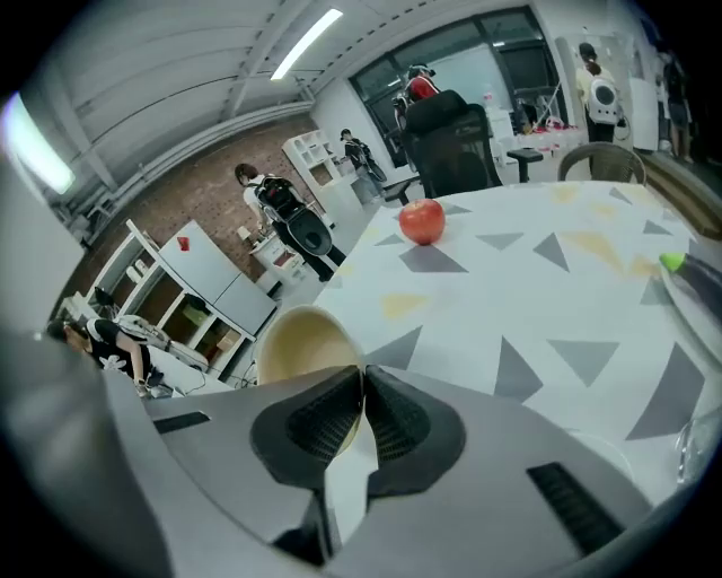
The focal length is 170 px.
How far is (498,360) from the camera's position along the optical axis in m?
0.123

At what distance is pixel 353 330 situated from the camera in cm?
24.0

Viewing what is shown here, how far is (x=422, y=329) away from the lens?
0.188m

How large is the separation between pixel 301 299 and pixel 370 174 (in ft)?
9.044

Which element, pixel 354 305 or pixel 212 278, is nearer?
pixel 354 305

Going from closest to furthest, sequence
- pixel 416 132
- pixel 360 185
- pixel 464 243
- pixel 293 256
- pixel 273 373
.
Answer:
pixel 273 373 → pixel 464 243 → pixel 416 132 → pixel 293 256 → pixel 360 185

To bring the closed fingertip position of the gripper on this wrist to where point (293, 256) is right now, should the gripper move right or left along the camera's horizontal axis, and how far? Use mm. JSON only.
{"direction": "left", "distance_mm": 990}

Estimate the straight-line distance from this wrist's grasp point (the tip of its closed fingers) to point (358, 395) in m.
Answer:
0.022

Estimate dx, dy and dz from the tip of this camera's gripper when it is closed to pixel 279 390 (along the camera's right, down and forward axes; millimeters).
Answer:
(-34, -1, -36)

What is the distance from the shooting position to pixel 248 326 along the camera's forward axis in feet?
6.262

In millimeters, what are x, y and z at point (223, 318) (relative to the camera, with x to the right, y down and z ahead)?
(-1638, 420, 1672)

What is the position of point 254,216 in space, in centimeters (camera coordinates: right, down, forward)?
(-179.3, -110.5, 244.7)

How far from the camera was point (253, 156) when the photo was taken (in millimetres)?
2277

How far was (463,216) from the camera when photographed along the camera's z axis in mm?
297

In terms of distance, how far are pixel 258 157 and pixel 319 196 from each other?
1369 millimetres

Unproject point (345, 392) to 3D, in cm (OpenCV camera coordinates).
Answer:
(-1.0, 6.3, 8.9)

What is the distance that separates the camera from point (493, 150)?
76.83 inches

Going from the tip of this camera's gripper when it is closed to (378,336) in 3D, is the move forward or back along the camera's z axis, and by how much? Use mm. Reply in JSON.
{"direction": "forward", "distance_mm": 105}

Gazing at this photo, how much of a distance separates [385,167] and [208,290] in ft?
12.294

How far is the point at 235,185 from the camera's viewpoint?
216.1 cm

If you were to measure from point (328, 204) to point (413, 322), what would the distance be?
138.08 inches

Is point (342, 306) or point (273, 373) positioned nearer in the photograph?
point (273, 373)

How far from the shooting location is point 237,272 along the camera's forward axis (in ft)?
5.950

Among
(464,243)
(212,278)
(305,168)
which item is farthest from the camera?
(305,168)

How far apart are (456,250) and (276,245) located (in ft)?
8.356

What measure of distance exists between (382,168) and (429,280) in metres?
3.875
